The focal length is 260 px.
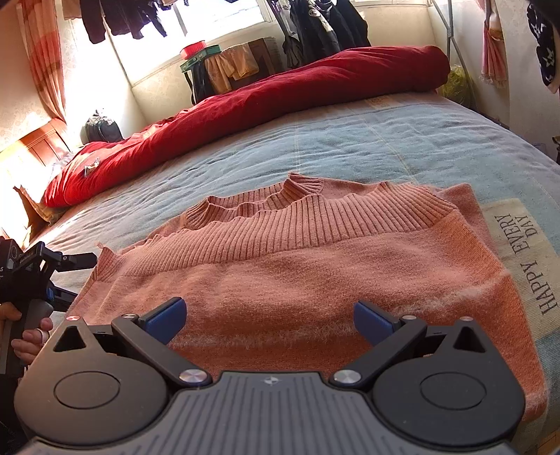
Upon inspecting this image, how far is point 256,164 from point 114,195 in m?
0.56

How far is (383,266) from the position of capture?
0.18m

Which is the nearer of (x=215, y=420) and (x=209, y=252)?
(x=215, y=420)

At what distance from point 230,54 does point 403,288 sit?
1909 millimetres

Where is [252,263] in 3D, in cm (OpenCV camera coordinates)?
(-1.6, 1.9, 22.4)

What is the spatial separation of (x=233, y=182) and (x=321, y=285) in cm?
29.8

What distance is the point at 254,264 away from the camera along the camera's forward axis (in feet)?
0.73

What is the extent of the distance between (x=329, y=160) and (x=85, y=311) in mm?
408

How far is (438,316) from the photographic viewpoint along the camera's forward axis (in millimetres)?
132

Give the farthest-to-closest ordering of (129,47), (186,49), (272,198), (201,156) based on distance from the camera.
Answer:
(129,47) → (186,49) → (201,156) → (272,198)

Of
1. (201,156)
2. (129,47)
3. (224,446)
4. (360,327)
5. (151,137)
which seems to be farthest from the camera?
(129,47)

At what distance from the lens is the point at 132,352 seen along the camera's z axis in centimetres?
7.0

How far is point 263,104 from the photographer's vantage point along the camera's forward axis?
2.217 feet

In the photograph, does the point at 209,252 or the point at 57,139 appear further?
the point at 57,139

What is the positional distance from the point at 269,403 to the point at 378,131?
0.50 metres

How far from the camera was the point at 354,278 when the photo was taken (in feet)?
0.56

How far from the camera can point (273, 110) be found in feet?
2.25

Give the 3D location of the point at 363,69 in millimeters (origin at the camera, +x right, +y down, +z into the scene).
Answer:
(267, -494, 602)

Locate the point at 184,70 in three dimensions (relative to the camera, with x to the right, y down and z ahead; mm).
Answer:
(-684, -1348, 1662)

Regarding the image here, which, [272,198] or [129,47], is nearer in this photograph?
[272,198]

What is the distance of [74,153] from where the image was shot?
1.28 meters

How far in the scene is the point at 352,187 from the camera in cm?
30.2

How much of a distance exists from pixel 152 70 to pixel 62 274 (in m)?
2.53
